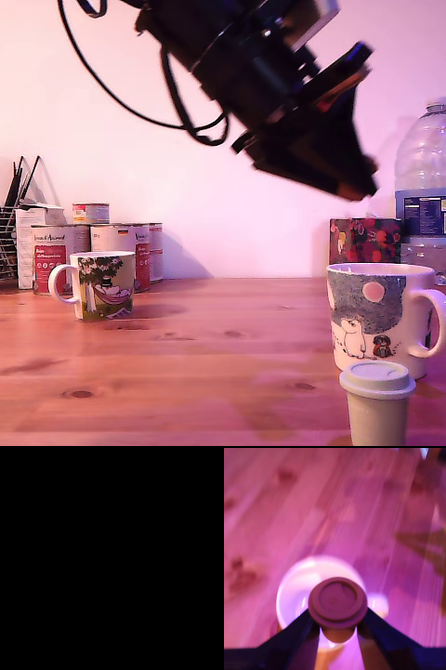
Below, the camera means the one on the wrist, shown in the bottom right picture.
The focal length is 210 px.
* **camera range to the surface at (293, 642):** 8.1 centimeters.
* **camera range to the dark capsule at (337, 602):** 9.3 centimeters.
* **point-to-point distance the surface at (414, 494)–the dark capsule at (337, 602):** 33.9 centimeters.
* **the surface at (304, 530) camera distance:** 32.2 centimeters.
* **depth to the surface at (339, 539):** 32.0 centimeters.
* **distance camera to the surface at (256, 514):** 32.9 centimeters.
